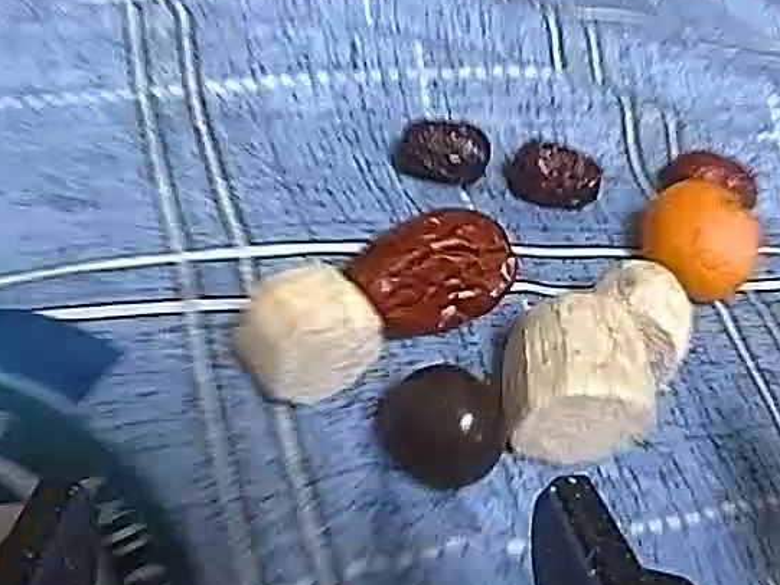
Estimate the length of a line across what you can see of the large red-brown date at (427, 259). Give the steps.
True size ≈ 2.8 cm
Endpoints: (409, 219), (459, 327)
Size in pixels = √((459 - 409)² + (327 - 219)²) = 119 px
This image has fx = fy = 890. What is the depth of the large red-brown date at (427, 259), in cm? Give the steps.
Distance from the camera = focal length · true size / size in pixels = 890 · 2.8 / 119 = 20.9 cm
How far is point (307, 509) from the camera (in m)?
0.178
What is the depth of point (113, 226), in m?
0.220
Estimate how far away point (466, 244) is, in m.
0.207
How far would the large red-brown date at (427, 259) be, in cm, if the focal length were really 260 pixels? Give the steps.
Distance from the camera = focal length · true size / size in pixels = 260 · 2.8 / 119 = 6.1 cm
